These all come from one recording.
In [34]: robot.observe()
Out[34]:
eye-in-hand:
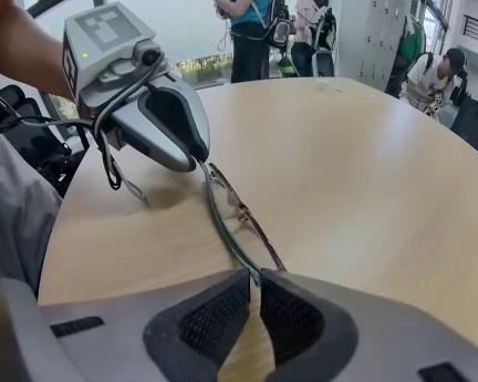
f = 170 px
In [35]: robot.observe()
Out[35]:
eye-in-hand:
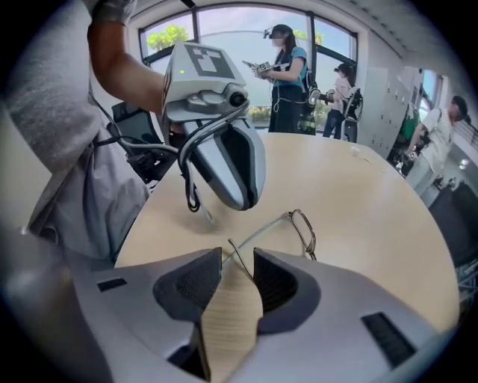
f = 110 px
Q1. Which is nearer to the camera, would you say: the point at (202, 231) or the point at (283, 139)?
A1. It looks like the point at (202, 231) is nearer.

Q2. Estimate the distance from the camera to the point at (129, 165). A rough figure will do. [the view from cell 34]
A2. 26cm.

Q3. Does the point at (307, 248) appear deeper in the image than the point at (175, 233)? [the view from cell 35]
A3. nope

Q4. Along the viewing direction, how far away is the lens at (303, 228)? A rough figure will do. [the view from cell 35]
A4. The lens at (303, 228) sits about 16cm away.

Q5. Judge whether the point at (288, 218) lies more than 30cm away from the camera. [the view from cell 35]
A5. nope

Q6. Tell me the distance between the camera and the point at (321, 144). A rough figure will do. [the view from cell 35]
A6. I'd say 38cm.

